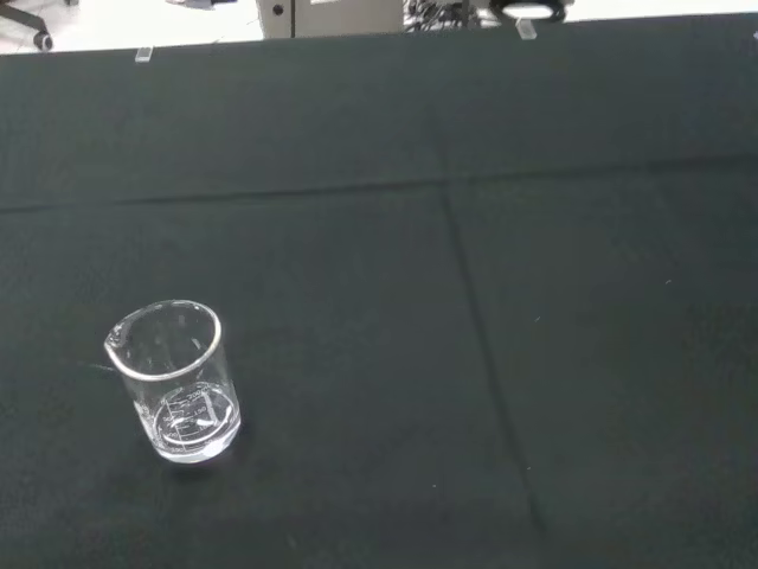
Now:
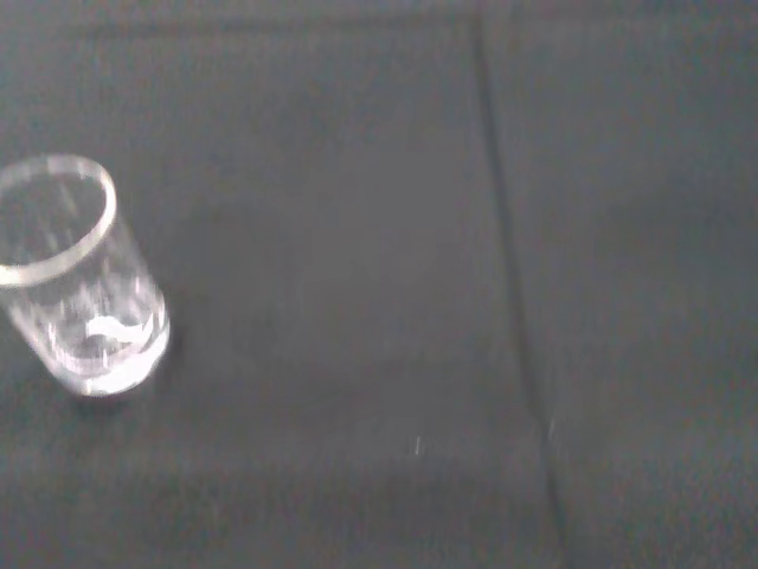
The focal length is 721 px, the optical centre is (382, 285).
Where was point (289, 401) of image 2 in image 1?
[333, 464]
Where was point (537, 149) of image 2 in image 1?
[496, 279]
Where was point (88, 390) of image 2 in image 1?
[183, 462]
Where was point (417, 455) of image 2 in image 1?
[430, 498]
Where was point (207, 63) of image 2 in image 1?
[244, 219]
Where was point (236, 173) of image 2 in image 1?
[275, 300]
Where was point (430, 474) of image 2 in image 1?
[440, 510]
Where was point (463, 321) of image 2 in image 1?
[454, 403]
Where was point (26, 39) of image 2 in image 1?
[98, 202]
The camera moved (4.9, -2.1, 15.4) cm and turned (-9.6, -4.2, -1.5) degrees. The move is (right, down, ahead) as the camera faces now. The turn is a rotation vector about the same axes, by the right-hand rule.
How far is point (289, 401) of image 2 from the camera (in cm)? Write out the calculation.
In image 1: (333, 464)
Lens distortion: small
Corrected for the turn = (333, 464) rotated by (9.6, 4.2, 1.5) degrees = (384, 339)
Disparity in x = 384 - 289 = 95 px
Pixels from centre = 384 - 382 = 2 px
Depth = (focal length * move right - pixels from centre * move ahead) / disparity = (721 * 4.9 - 2 * 15.4) / 95 = (3532.9 - 30.8) / 95 = 3502.1 / 95 = 36.9 cm
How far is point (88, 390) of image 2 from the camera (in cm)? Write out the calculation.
In image 1: (183, 462)
Lens distortion: small
Corrected for the turn = (183, 462) rotated by (9.6, 4.2, 1.5) degrees = (240, 332)
Disparity in x = 240 - 88 = 152 px
Pixels from centre = 240 - 382 = -142 px
Depth = (focal length * move right - pixels from centre * move ahead) / disparity = (721 * 4.9 - (-142) * 15.4) / 152 = (3532.9 - (-2186.8)) / 152 = 5719.7 / 152 = 37.6 cm
